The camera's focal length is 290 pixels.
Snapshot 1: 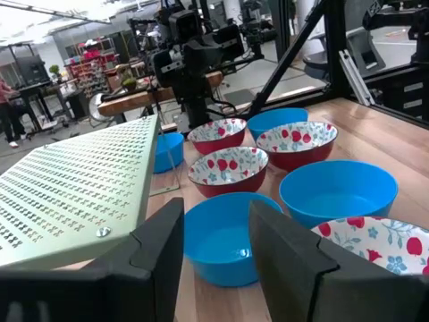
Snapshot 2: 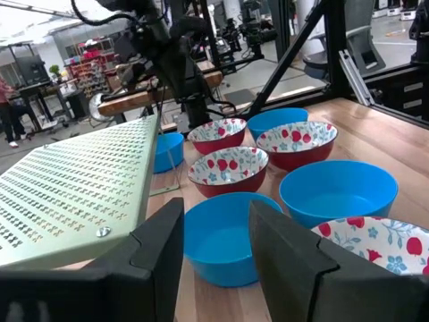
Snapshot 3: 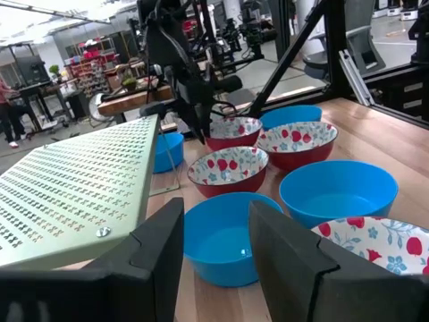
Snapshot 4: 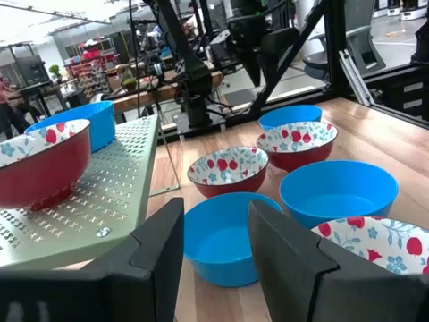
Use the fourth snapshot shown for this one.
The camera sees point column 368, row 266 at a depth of 6.3 cm.
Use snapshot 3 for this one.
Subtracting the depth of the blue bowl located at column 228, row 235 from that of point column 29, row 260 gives -18.8 cm.
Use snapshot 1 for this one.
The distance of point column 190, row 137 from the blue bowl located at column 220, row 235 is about 27.4 cm.
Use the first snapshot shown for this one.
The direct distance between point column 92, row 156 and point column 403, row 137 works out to 49.5 cm.
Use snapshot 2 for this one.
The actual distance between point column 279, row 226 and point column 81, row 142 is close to 42.4 cm.
